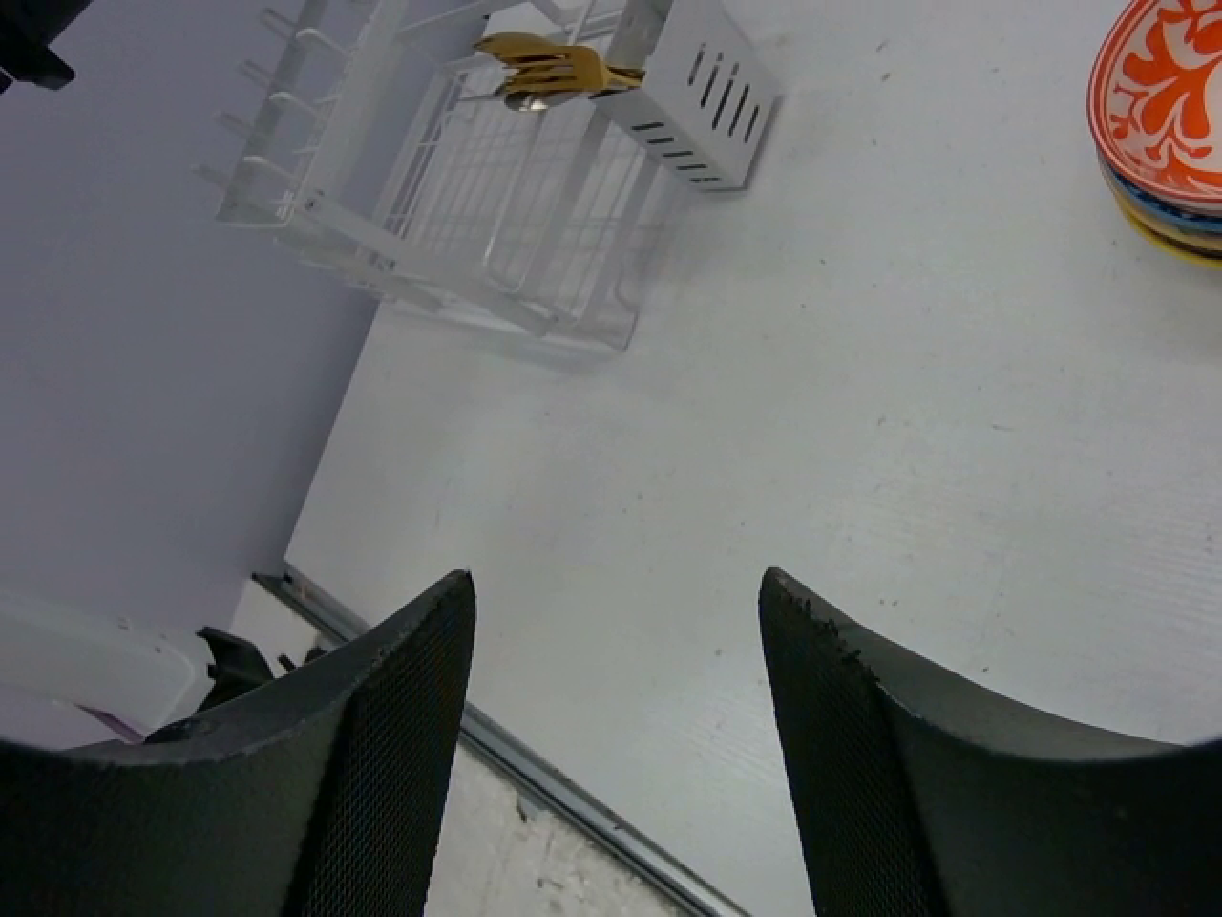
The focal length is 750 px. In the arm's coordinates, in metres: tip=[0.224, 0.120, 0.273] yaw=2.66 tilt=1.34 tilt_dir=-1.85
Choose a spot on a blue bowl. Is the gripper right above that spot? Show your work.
Blue bowl: at (1152, 205)
Going straight down, the gripper lands at: (1014, 679)
Offset right in the picture ~ 0.099 m
Offset up in the picture ~ 0.145 m
Picture right, in the arm's axes = (cos(yaw), sin(yaw)) = (cos(2.66), sin(2.66)) = (-0.886, 0.463)
Picture up, in the arm's axes = (-sin(yaw), cos(yaw)) = (-0.463, -0.886)
Move = offset right * picture right + offset up * picture up = 0.099 * (-0.886, 0.463) + 0.145 * (-0.463, -0.886) = (-0.155, -0.083) m
Goal = tip + move = (0.224, 0.120) + (-0.155, -0.083) = (0.069, 0.037) m
Distance to move = sqrt((-0.155)**2 + (-0.083)**2) = 0.176 m
Lined up (within 0.02 m)? 0.176 >= 0.02, so no
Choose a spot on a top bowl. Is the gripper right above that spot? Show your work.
Top bowl: at (1156, 81)
Going straight down, the gripper lands at: (1014, 679)
Offset right in the picture ~ 0.111 m
Offset up in the picture ~ 0.199 m
Picture right, in the arm's axes = (cos(yaw), sin(yaw)) = (cos(2.66), sin(2.66)) = (-0.886, 0.463)
Picture up, in the arm's axes = (-sin(yaw), cos(yaw)) = (-0.463, -0.886)
Move = offset right * picture right + offset up * picture up = 0.111 * (-0.886, 0.463) + 0.199 * (-0.463, -0.886) = (-0.190, -0.125) m
Goal = tip + move = (0.224, 0.120) + (-0.190, -0.125) = (0.034, -0.005) m
Distance to move = sqrt((-0.190)**2 + (-0.125)**2) = 0.227 m
Lined up (within 0.02 m)? 0.227 >= 0.02, so no
